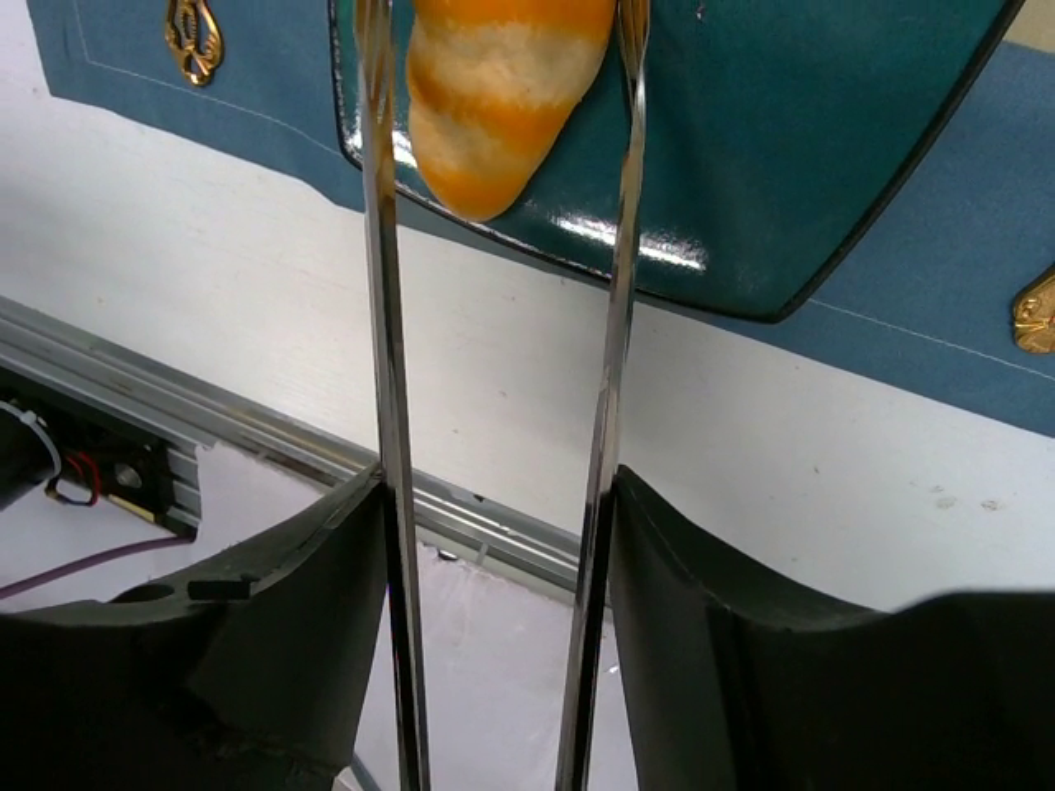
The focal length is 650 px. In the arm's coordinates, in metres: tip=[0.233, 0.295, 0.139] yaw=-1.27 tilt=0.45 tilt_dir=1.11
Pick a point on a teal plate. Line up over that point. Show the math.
Teal plate: pixel (797, 111)
Going straight down, the gripper lands at: (611, 294)
Offset right in the picture ~ 0.051 m
Offset up in the picture ~ 0.066 m
Picture right, in the arm's axes = (cos(yaw), sin(yaw)) = (cos(-1.27), sin(-1.27)) = (0.296, -0.955)
Picture up, in the arm's axes = (-sin(yaw), cos(yaw)) = (0.955, 0.296)
Move = offset right * picture right + offset up * picture up = 0.051 * (0.296, -0.955) + 0.066 * (0.955, 0.296) = (0.078, -0.029) m
Goal = tip + move = (0.233, 0.295) + (0.078, -0.029) = (0.311, 0.266) m
Distance to move = sqrt(0.078**2 + (-0.029)**2) = 0.083 m
Lined up before moving (within 0.02 m)? 0.083 >= 0.02, so no
